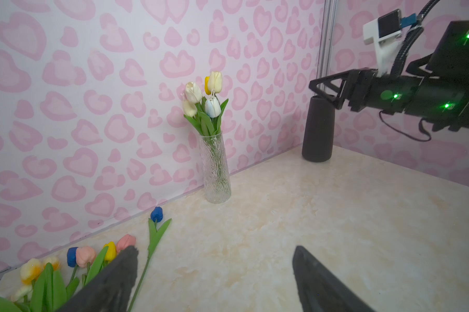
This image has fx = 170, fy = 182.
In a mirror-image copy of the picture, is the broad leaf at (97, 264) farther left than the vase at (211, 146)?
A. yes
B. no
B
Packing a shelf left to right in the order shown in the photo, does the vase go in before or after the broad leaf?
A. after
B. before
A
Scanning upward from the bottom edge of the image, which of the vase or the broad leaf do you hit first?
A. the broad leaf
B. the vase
A
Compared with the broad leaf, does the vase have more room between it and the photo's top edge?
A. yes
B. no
B
